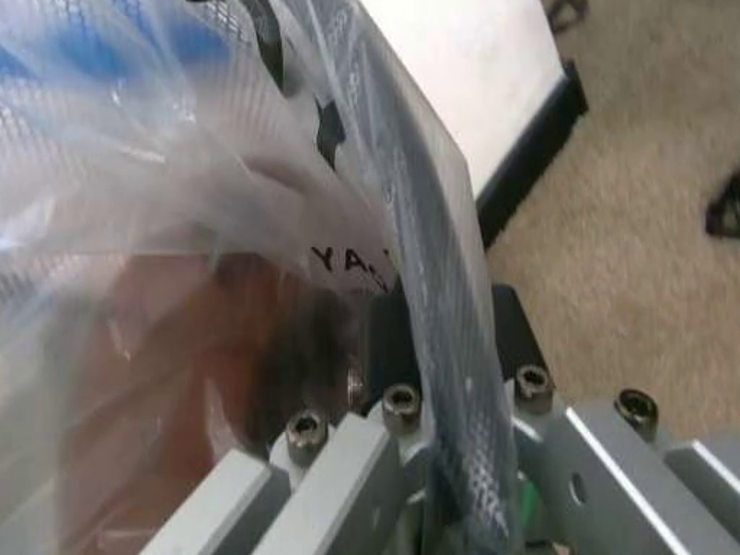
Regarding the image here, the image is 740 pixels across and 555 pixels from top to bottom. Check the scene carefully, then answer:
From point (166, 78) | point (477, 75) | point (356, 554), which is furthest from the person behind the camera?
point (477, 75)

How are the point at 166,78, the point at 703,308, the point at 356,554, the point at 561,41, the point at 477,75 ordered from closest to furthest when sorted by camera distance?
the point at 356,554 < the point at 166,78 < the point at 703,308 < the point at 477,75 < the point at 561,41

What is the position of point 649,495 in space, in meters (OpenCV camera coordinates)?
(0.040, 0.023, 0.065)

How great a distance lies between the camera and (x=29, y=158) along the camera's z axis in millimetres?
157

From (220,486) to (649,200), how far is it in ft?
1.567

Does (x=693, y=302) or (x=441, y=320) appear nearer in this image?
(x=441, y=320)

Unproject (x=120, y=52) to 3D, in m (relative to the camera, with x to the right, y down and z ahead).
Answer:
(-0.074, -0.050, 0.139)

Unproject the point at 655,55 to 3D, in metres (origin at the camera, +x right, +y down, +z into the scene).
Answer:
(0.315, -0.183, 0.506)

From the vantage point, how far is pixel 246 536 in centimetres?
7.3

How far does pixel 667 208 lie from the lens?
1.413 ft

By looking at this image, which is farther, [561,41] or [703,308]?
[561,41]

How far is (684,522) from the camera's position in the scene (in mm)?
61

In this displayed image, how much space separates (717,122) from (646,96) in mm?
76

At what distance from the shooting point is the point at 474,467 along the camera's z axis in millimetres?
85

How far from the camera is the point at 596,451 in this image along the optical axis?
7.3cm

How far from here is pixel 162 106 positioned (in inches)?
5.73

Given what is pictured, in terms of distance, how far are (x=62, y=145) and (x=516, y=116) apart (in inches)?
17.21

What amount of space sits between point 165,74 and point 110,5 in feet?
0.062

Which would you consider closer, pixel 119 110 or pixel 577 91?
pixel 119 110

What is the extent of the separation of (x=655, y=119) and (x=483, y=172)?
0.179 meters

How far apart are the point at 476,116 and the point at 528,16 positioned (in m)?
0.088

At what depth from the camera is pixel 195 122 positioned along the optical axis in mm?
148

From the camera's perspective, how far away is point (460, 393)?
8.7 cm
